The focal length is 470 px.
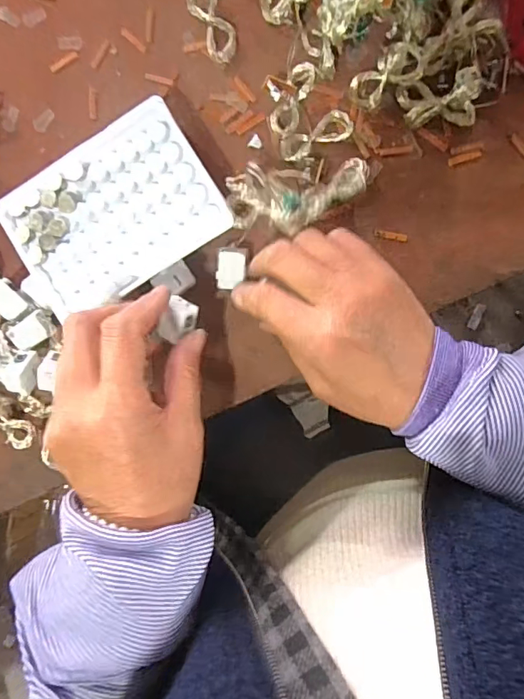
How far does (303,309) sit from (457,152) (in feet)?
0.56

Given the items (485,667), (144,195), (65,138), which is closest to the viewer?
(485,667)

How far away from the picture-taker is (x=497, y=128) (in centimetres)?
32.4

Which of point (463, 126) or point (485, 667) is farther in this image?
point (463, 126)

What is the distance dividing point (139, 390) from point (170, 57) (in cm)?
25.2

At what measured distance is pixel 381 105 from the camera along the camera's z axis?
33.3 centimetres

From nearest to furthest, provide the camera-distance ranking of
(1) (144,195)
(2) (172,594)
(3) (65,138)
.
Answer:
(2) (172,594), (1) (144,195), (3) (65,138)

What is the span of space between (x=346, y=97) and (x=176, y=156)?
4.95 inches

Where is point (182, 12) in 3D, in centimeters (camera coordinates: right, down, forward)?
(-5.6, -24.0, 35.6)

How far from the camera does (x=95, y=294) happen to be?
319 millimetres

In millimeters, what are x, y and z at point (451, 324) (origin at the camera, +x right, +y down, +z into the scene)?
(426, -55, 1050)

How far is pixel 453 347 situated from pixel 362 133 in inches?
6.51

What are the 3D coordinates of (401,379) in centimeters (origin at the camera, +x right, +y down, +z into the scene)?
(7.8, 1.7, 26.1)

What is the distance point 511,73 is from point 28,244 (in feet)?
1.12

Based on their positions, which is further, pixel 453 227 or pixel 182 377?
pixel 453 227

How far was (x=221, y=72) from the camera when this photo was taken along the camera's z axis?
34.9cm

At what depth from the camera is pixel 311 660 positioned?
22.4cm

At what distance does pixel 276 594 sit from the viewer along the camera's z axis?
10.61 inches

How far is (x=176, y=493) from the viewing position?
0.27 metres

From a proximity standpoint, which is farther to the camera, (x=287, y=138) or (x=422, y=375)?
(x=287, y=138)

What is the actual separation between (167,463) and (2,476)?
173mm

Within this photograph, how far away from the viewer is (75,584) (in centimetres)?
26.0

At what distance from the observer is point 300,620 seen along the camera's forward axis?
24.8 centimetres
